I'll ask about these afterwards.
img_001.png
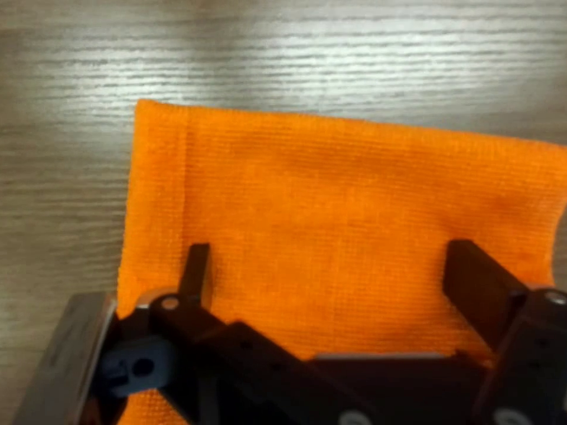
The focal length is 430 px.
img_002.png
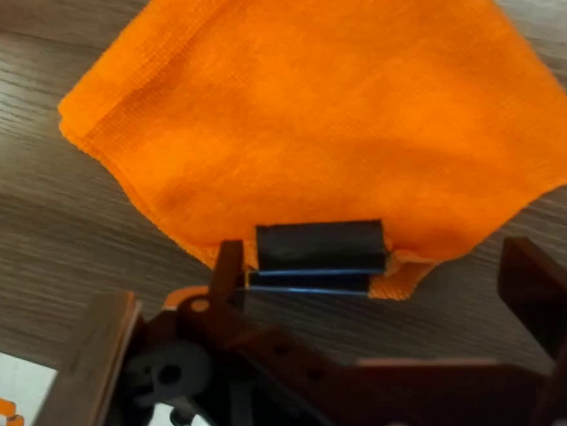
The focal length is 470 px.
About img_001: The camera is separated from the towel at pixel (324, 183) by 16.5 centimetres.
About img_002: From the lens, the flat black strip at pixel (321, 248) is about 17.8 centimetres away.
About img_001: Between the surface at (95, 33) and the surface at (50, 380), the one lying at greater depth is the surface at (95, 33).
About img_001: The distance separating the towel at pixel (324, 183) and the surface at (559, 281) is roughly 10.0 centimetres.
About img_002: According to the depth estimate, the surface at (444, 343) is 21.7 centimetres from the camera.
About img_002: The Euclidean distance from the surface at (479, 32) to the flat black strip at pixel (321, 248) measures 9.9 centimetres.
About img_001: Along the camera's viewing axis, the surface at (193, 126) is 15.7 centimetres out.
